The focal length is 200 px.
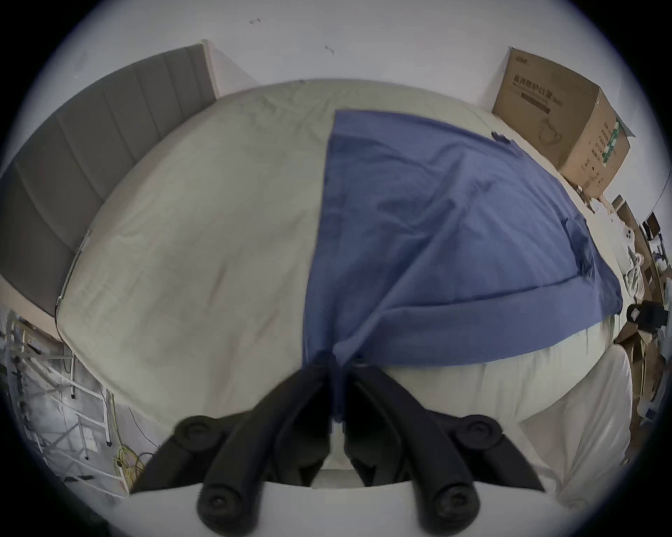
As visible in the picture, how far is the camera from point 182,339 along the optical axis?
0.116 m

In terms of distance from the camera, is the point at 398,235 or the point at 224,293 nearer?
the point at 224,293

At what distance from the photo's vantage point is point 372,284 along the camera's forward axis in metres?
0.149

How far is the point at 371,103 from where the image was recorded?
0.380 m

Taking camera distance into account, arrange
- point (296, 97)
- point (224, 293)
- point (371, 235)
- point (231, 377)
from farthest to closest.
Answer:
point (296, 97)
point (371, 235)
point (224, 293)
point (231, 377)

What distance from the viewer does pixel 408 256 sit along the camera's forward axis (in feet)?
0.530

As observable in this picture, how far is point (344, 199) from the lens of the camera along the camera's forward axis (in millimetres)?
189

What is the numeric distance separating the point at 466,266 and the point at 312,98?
0.556 meters

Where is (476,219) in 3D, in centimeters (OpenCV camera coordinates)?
(15.7, -5.6, 18.4)

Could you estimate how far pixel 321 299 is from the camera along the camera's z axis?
0.138m

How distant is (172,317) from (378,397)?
162 millimetres

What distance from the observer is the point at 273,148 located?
248 mm

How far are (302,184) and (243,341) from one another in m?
0.164

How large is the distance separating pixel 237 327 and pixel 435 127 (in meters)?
0.465

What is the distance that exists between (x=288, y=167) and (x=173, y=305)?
194mm

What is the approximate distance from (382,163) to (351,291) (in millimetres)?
173

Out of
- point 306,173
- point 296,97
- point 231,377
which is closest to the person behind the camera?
point 231,377

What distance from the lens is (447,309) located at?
0.142 meters

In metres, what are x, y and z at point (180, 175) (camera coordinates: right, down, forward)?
(-0.254, -0.154, 0.235)

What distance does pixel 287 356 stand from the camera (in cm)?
12.0

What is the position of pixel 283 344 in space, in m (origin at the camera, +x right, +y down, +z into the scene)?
(-0.035, 0.050, 0.123)

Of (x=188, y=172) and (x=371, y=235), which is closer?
(x=371, y=235)

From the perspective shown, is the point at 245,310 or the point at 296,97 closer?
the point at 245,310
